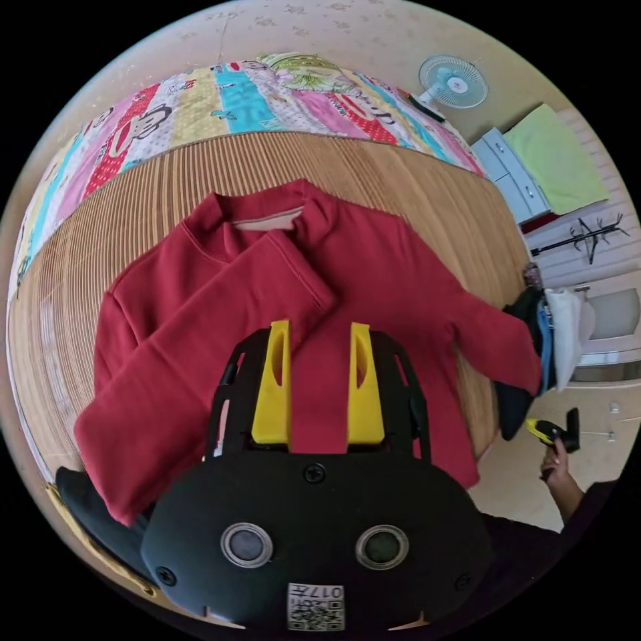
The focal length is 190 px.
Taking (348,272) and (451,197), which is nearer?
(348,272)

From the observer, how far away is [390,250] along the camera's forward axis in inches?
11.10

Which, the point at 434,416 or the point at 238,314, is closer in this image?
the point at 238,314

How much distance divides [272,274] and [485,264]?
55.3 cm

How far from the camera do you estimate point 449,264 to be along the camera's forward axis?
33.4 centimetres

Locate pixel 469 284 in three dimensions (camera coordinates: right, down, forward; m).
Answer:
(0.334, -0.097, 0.352)

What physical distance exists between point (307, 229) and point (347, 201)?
3.99 inches

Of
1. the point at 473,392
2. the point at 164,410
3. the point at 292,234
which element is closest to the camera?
the point at 164,410

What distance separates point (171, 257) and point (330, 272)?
210 mm

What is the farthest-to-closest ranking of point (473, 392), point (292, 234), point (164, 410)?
1. point (473, 392)
2. point (292, 234)
3. point (164, 410)

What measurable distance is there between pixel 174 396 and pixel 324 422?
0.184 m

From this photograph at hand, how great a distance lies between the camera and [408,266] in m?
0.288

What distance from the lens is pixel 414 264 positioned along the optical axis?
293 mm

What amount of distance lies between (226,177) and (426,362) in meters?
0.428

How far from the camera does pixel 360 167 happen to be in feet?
0.954

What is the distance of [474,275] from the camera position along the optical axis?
14.39 inches

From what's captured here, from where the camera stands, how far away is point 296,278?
0.213 metres

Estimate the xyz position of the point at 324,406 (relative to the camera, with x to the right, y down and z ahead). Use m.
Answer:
(0.001, 0.097, 0.219)

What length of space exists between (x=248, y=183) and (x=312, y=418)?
13.28 inches

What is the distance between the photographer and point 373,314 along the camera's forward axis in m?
0.256

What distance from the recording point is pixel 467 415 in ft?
1.026

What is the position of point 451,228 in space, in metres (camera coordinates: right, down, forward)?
(0.306, -0.238, 0.355)

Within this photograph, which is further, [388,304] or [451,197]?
[451,197]
